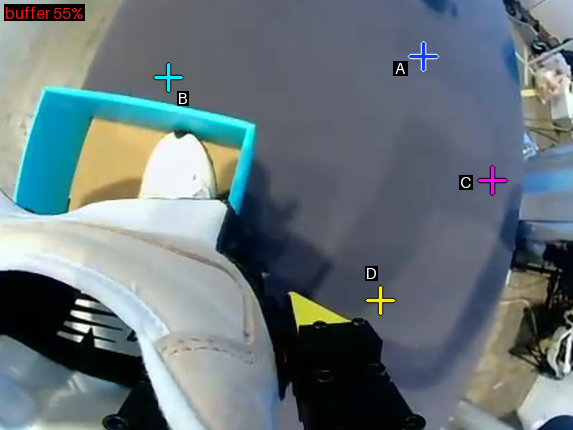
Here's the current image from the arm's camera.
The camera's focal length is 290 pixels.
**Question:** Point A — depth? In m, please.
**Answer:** 0.472 m.

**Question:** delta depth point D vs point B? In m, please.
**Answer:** 0.070 m.

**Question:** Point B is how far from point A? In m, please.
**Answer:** 0.498 m.

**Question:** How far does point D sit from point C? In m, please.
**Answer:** 0.363 m.

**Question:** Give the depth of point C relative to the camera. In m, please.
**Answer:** 0.508 m.

